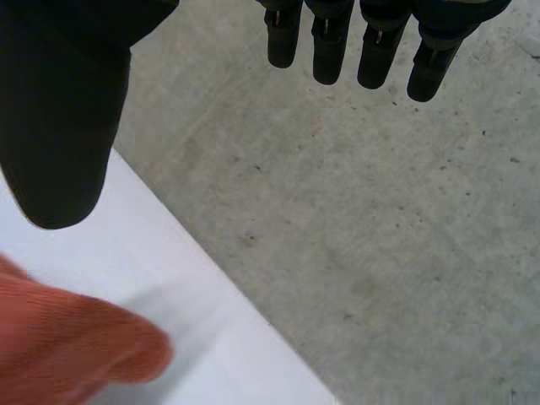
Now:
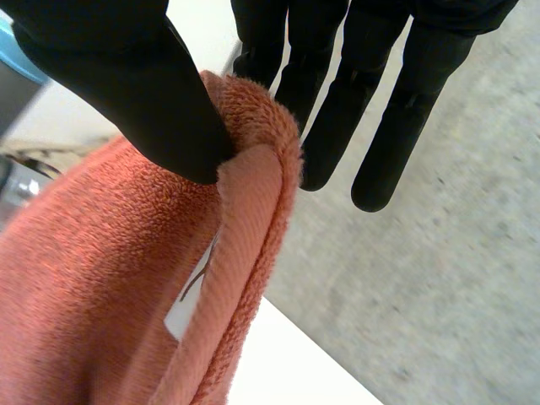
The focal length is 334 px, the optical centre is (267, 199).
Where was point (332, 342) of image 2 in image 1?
[178, 199]
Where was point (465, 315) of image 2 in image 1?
[327, 183]
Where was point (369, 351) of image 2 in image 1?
[217, 212]
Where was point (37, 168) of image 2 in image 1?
out of view
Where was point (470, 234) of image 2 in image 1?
[358, 94]
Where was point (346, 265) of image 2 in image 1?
[213, 111]
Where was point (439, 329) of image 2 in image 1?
[297, 194]
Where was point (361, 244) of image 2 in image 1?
[236, 88]
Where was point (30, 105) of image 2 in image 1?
out of view
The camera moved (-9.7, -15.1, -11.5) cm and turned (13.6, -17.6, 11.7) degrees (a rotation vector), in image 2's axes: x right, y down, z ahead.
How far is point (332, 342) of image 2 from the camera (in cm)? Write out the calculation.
Same point in image 1: (178, 199)
Lens distortion: small
Without the rotation = (178, 199) rotated by (-13.6, 17.6, -11.7) degrees = (291, 286)
Disparity in y = 286 - 342 = -56 px
Pixels from centre = 286 - 199 = 87 px
Depth = (focal length × move down - pixels from centre × move ahead) / disparity = (334 × (-15.1) - 87 × (-11.5)) / (-56) = (-5043.4 - (-1000.5)) / (-56) = -4042.9 / (-56) = 72.2 cm
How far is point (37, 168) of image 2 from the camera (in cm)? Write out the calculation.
Same point in image 1: out of view, so can't triangulate
Depth ≈ 60.0 cm
